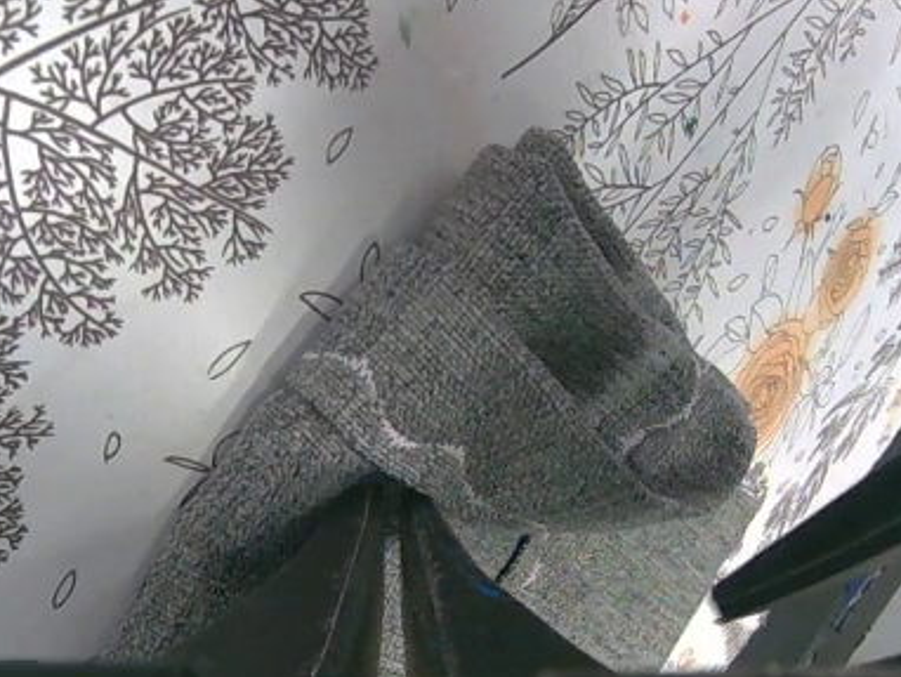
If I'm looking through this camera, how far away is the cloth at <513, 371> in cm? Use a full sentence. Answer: The distance between the lens and the cloth at <513, 371> is 13.1cm.
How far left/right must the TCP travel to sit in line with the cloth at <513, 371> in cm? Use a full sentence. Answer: The left-right offset of the cloth at <513, 371> with respect to the end effector is 1.8cm right.
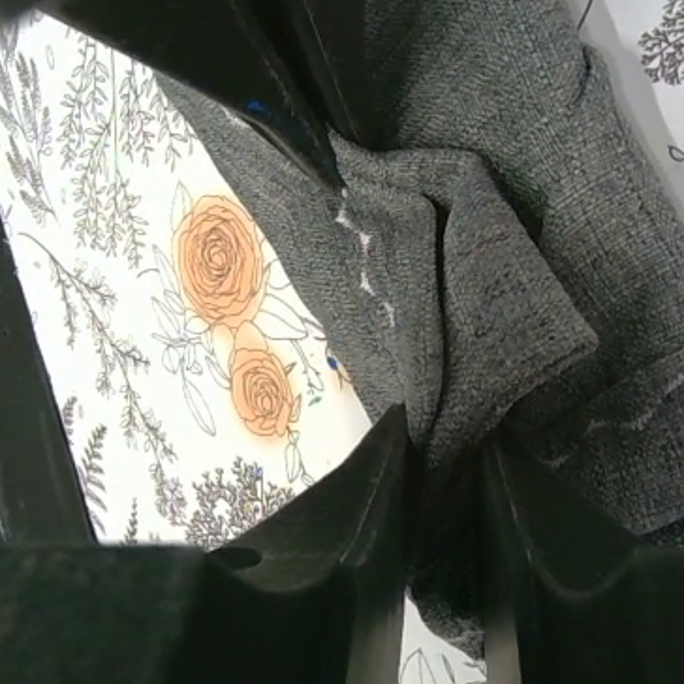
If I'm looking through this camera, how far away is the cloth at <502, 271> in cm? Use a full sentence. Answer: The distance between the lens and the cloth at <502, 271> is 13.2cm.
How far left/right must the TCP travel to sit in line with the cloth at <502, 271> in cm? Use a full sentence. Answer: The left-right offset of the cloth at <502, 271> with respect to the end effector is 1.0cm right.
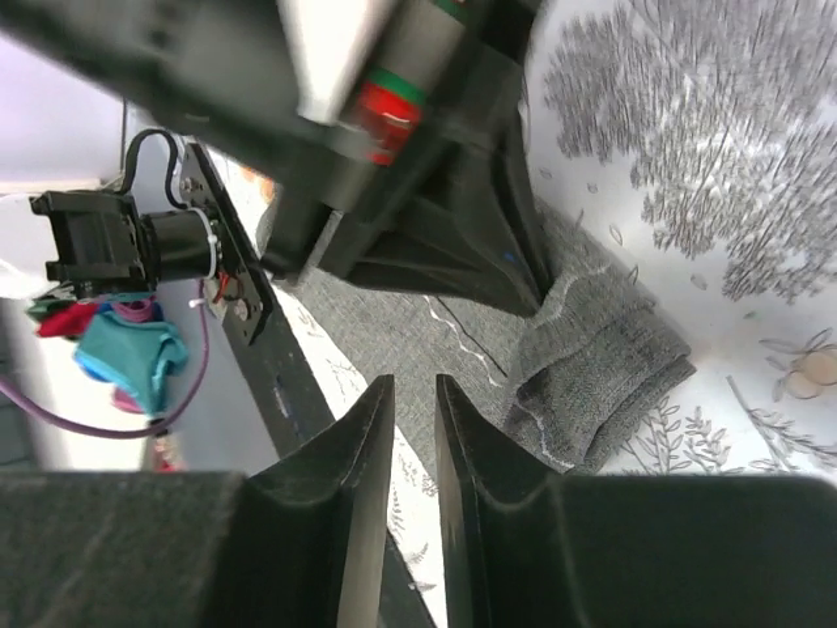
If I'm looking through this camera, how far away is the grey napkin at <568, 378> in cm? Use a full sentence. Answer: The distance between the lens and the grey napkin at <568, 378> is 18.6cm.
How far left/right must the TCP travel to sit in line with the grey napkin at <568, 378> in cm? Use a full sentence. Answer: The left-right offset of the grey napkin at <568, 378> with respect to the end effector is 5.5cm right.
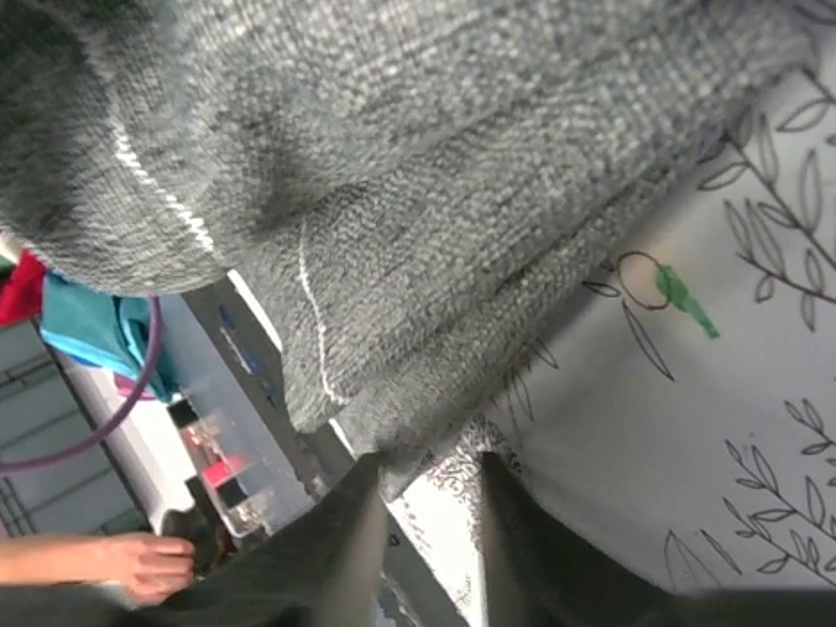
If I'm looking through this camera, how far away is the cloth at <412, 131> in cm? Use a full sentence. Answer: The distance between the lens and the cloth at <412, 131> is 7.2cm.
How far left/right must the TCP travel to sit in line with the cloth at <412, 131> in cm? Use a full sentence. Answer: The left-right offset of the cloth at <412, 131> with respect to the end effector is 0.1cm left.
